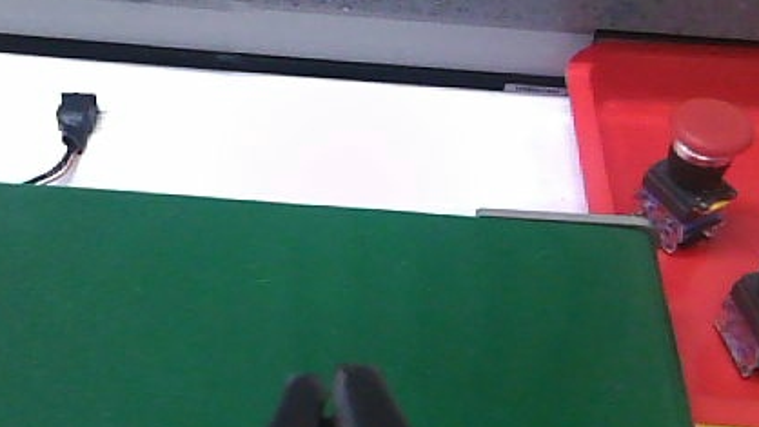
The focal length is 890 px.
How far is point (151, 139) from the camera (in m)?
0.527
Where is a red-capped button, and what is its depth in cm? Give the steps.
Position in the image: (714, 128)
Edge pixels: (672, 129), (752, 129)
Size in pixels = 752 - 672 = 80 px
True size ≈ 3.6 cm
Distance from the camera = focal length × true size / size in pixels = 890 × 3.6 / 80 = 40.0 cm
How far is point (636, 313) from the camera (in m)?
0.357
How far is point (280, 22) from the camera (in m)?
0.546
